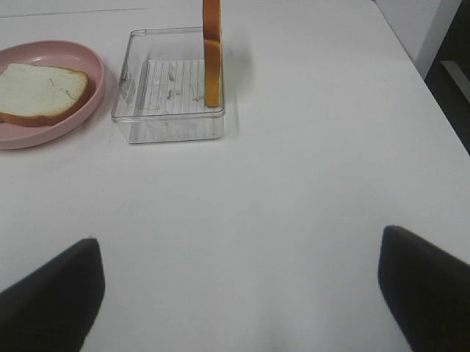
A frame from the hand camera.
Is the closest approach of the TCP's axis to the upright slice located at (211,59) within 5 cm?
Yes.
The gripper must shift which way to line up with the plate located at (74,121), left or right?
Left.
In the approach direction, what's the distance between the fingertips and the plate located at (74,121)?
~34.7 cm.
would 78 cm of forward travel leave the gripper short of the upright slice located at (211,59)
No.
